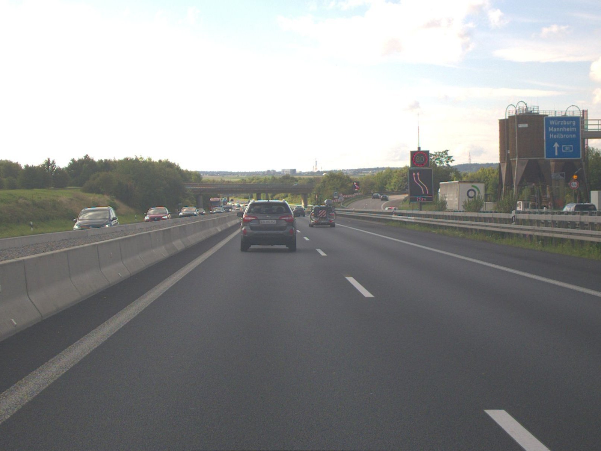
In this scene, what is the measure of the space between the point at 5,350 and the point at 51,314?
3277 millimetres

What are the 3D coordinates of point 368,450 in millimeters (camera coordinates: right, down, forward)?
(425, 1400, 8076)

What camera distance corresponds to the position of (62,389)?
10738 millimetres

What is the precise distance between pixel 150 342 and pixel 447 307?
20.4 ft

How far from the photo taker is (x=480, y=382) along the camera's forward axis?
1126cm

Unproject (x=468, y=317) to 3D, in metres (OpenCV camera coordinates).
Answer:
(2.29, 1.24, 17.53)

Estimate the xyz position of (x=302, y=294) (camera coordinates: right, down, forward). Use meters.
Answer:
(0.03, 1.17, 21.97)

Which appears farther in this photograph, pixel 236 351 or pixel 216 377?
pixel 236 351

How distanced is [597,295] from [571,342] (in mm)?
7324

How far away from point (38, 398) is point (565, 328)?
8.01 meters

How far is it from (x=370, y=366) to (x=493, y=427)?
3514 mm

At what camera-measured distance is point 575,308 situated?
61.8ft

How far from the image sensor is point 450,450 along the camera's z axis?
8.18 metres

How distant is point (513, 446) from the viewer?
8171mm

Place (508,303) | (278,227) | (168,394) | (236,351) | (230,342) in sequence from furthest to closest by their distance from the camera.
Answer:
(278,227) > (508,303) > (230,342) > (236,351) > (168,394)

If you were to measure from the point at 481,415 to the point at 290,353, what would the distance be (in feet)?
13.7

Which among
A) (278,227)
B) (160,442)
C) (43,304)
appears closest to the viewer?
(160,442)

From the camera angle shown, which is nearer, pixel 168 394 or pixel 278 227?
pixel 168 394

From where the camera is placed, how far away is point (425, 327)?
1632cm

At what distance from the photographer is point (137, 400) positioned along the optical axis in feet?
33.1

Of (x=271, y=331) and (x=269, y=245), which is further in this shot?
(x=269, y=245)

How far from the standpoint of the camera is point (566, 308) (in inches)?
742

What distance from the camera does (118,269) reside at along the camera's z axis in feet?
80.8
